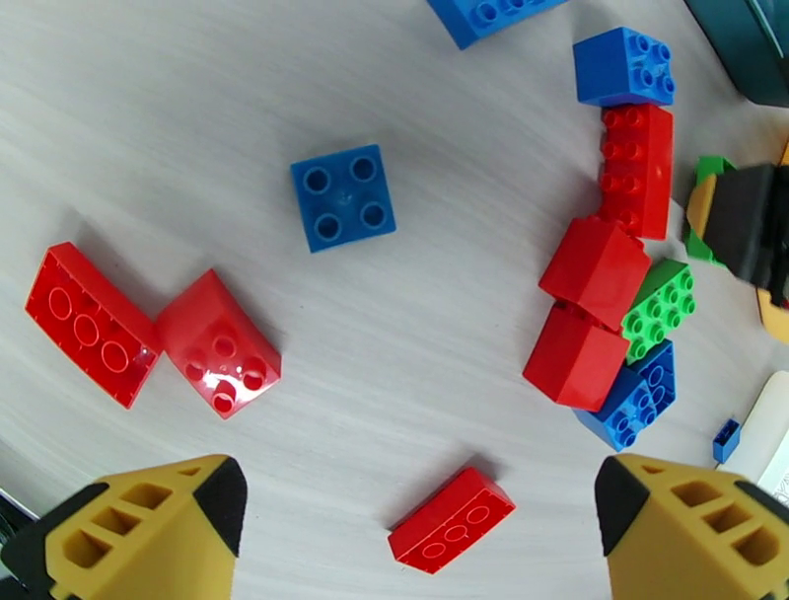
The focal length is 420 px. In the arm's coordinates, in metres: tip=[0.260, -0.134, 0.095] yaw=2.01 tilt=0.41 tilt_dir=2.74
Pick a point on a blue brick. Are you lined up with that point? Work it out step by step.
Blue brick: at (622, 67)
Where the gripper would land: (344, 368)
Offset right in the image ≈ 0.110 m
Offset up in the image ≈ 0.134 m
Image right, in the arm's axes = (cos(yaw), sin(yaw)) = (cos(2.01), sin(2.01)) = (-0.425, 0.905)
Image up, in the arm's axes = (-sin(yaw), cos(yaw)) = (-0.905, -0.425)
Move = offset right × image right + offset up × image up = 0.110 × (-0.425, 0.905) + 0.134 × (-0.905, -0.425) = (-0.168, 0.043) m
New position = tip + move = (0.260, -0.134) + (-0.168, 0.043) = (0.092, -0.091) m
Length of the move = √((-0.168)² + 0.043²) = 0.173 m
Lined up (within 0.02 m)? 0.173 ≥ 0.02, so no
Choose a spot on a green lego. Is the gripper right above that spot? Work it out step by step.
Green lego: at (713, 163)
Where the gripper would land: (344, 368)
Offset right in the image ≈ 0.208 m
Offset up in the image ≈ 0.107 m
Image right, in the arm's axes = (cos(yaw), sin(yaw)) = (cos(2.01), sin(2.01)) = (-0.425, 0.905)
Image up, in the arm's axes = (-sin(yaw), cos(yaw)) = (-0.905, -0.425)
Move = offset right × image right + offset up × image up = 0.208 × (-0.425, 0.905) + 0.107 × (-0.905, -0.425) = (-0.185, 0.143) m
New position = tip + move = (0.260, -0.134) + (-0.185, 0.143) = (0.075, 0.009) m
Length of the move = √((-0.185)² + 0.143²) = 0.234 m
Lined up (within 0.02 m)? 0.234 ≥ 0.02, so no
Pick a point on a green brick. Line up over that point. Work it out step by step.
Green brick: at (664, 301)
Where the gripper would land: (344, 368)
Offset right in the image ≈ 0.169 m
Offset up in the image ≈ 0.023 m
Image right, in the arm's axes = (cos(yaw), sin(yaw)) = (cos(2.01), sin(2.01)) = (-0.425, 0.905)
Image up, in the arm's axes = (-sin(yaw), cos(yaw)) = (-0.905, -0.425)
Move = offset right × image right + offset up × image up = 0.169 × (-0.425, 0.905) + 0.023 × (-0.905, -0.425) = (-0.093, 0.143) m
New position = tip + move = (0.260, -0.134) + (-0.093, 0.143) = (0.167, 0.009) m
Length of the move = √((-0.093)² + 0.143²) = 0.171 m
Lined up before the move (within 0.02 m)? 0.171 ≥ 0.02, so no
